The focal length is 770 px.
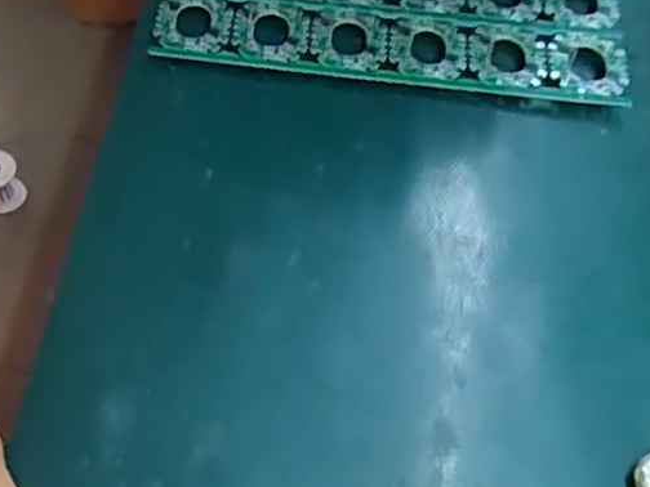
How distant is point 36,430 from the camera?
0.804 feet

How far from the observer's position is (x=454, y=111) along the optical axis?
0.345m

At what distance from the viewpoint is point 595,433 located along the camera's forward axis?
0.276m

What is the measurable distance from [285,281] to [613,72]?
17.6 centimetres

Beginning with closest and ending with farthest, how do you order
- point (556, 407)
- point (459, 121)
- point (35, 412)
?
point (35, 412) → point (556, 407) → point (459, 121)

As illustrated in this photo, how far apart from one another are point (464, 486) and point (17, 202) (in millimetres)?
996

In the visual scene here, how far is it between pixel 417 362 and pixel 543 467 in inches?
2.13

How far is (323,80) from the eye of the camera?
345mm

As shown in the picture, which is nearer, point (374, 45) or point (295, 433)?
point (295, 433)

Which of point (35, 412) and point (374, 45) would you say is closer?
point (35, 412)

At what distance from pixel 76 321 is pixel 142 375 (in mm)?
31

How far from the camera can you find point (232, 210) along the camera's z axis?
0.307m

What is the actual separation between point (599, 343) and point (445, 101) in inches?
4.71

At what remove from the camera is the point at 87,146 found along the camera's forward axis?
4.015 feet

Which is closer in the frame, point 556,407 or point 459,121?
point 556,407

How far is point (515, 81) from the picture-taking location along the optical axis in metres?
0.354

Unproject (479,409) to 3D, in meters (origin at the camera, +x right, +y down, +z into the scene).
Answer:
(0.053, 0.059, 0.276)

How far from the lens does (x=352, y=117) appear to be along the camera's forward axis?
0.337 metres

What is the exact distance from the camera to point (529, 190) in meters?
0.330

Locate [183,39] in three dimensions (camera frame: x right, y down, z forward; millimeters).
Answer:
(-62, -87, 339)

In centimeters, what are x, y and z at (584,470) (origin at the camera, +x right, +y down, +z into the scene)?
(8.6, 7.8, 26.8)

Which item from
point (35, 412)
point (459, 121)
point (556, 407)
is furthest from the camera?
point (459, 121)

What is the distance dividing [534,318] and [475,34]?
13.8 centimetres
